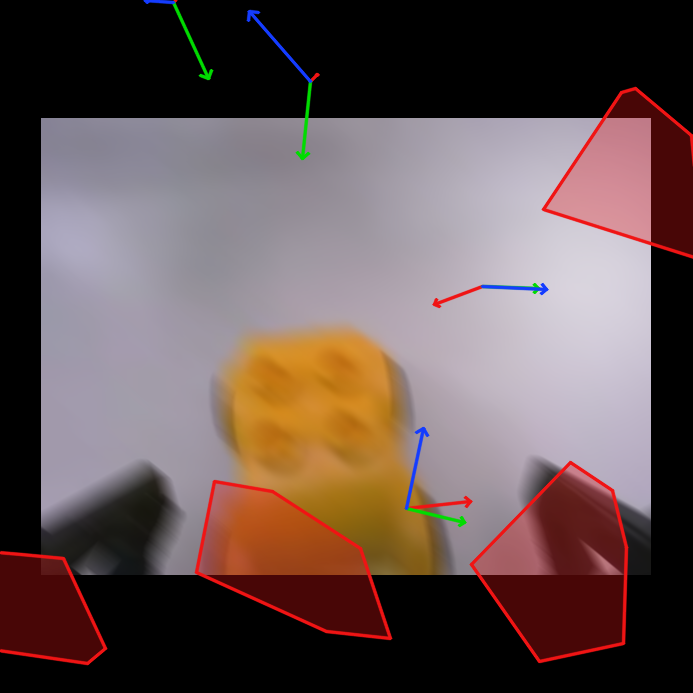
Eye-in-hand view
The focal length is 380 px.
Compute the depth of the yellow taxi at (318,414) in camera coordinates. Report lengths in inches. About 3.4 in.
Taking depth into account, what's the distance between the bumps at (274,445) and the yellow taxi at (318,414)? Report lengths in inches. About 0.5 in.
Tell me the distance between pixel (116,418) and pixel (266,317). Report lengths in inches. About 3.0 in.
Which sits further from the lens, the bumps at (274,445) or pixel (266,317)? Pixel (266,317).
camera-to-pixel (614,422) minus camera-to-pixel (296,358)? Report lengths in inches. About 2.1 in.
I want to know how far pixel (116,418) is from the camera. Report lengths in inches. About 5.9 in.
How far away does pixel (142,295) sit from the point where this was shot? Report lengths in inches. About 7.5 in.
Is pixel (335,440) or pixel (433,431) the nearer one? Pixel (335,440).
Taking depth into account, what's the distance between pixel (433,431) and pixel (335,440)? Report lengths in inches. About 2.9 in.
